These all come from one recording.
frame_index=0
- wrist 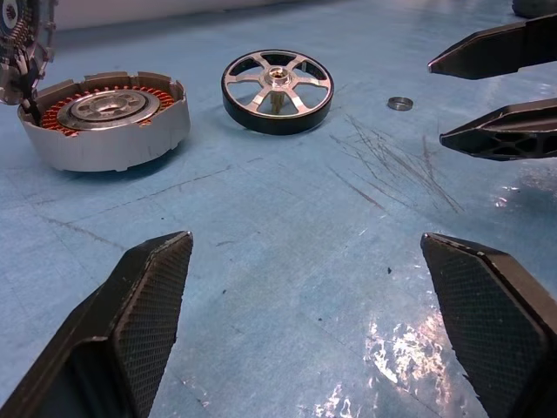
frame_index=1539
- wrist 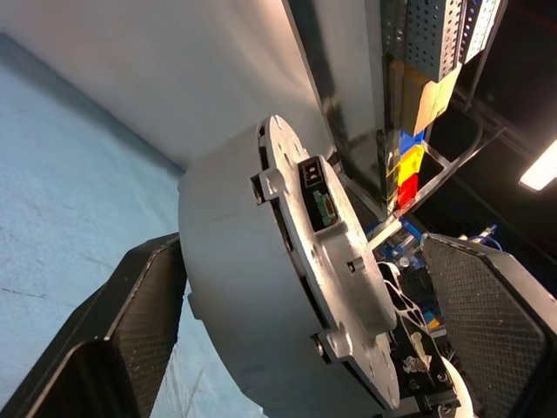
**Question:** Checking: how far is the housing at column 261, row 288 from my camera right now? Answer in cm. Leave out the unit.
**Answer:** 7

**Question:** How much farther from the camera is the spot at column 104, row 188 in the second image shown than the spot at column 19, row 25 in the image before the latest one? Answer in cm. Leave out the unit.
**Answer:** 25

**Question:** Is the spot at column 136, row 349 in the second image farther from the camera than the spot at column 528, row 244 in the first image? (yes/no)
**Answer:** No

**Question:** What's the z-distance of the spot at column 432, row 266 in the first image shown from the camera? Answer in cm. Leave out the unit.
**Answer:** 10

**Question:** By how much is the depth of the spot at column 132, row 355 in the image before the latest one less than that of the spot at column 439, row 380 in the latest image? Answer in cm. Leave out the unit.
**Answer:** 9

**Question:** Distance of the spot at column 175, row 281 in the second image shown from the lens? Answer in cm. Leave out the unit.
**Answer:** 9

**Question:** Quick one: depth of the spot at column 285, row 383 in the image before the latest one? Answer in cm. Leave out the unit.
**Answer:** 12

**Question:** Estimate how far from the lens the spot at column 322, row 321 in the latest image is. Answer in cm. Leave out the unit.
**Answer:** 7

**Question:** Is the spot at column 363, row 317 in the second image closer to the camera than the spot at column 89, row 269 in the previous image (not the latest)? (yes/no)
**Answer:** Yes

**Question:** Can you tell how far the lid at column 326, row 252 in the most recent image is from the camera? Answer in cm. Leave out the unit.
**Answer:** 8

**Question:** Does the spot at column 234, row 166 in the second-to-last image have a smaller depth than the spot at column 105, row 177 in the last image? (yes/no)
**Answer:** Yes

